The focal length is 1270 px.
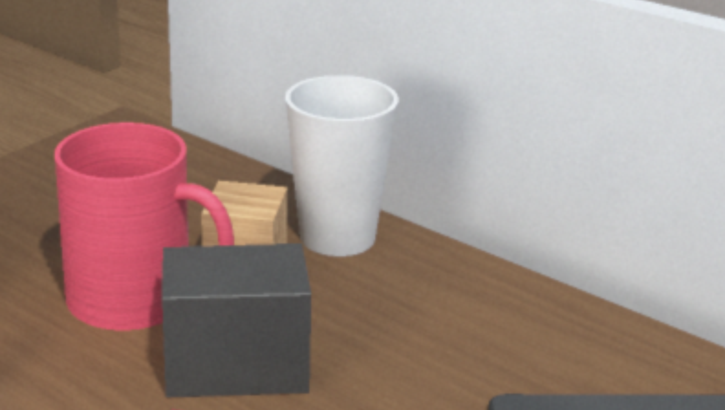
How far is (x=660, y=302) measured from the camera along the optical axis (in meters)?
0.911

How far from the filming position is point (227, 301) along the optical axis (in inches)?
27.78

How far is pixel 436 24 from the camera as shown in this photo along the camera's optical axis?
0.938m

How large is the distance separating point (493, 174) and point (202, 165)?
0.224m

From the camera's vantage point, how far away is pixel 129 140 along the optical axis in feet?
2.666

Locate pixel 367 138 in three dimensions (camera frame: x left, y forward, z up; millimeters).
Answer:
(-3, 832, 43)

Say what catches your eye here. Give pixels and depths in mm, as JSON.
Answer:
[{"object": "box", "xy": [237, 321], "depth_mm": 713}]

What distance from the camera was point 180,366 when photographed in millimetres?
722

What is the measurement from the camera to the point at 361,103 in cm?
88.6

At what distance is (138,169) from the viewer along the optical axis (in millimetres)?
823

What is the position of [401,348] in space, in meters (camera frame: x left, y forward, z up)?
(-0.023, 0.788, -0.087)

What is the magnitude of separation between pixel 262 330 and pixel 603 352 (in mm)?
215

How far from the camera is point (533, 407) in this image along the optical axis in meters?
0.731
